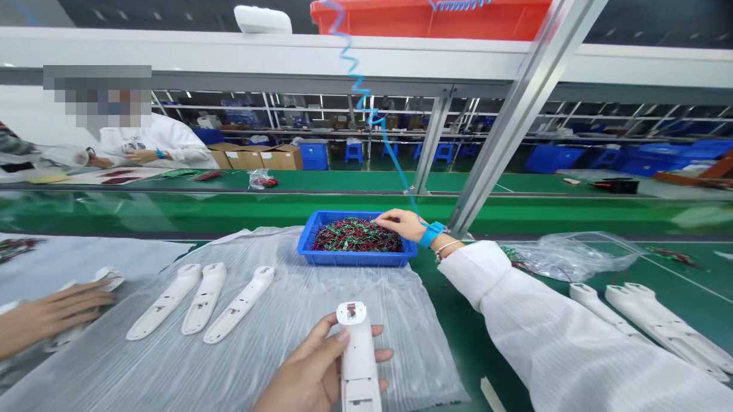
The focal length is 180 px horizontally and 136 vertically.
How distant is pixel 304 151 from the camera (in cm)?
326.2

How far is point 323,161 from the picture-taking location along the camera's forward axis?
11.418ft

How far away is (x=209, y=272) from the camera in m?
0.365

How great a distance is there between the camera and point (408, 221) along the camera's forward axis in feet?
1.116

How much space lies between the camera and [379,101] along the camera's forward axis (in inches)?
148.07

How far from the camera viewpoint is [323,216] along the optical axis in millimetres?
508

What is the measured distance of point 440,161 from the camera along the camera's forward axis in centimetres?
529.8

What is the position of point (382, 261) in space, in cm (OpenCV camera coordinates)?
(3.5, 16.0, 40.4)

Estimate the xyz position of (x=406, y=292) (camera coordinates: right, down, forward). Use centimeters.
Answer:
(7.5, 21.8, 35.3)

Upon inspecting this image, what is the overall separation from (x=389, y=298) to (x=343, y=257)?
5.21 inches

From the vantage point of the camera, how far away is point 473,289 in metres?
0.257

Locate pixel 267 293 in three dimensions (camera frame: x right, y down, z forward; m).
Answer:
(-0.186, 0.218, 0.343)

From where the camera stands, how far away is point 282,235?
1.596 ft
